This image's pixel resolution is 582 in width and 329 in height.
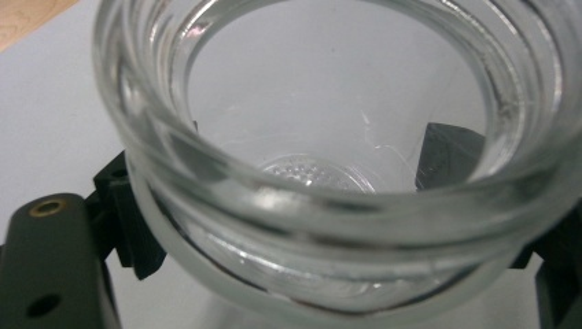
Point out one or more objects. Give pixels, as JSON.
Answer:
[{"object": "jar", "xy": [330, 156]}]

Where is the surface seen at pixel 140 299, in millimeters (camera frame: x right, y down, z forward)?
(-70, 63, 137)

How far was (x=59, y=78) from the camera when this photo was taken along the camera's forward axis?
0.672ft

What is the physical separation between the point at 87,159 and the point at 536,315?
9.66 inches

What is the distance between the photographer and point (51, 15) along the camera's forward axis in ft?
0.827

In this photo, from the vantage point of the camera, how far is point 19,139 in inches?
7.09

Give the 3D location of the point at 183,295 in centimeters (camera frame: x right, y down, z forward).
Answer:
(-5.0, 6.1, 13.8)

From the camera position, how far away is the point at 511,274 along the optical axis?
14.1cm

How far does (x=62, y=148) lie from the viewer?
17.7cm

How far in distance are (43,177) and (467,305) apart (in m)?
0.231

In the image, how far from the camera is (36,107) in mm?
192

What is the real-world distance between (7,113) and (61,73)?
0.135 ft

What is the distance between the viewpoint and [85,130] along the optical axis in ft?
0.601

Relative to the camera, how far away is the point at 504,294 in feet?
0.459
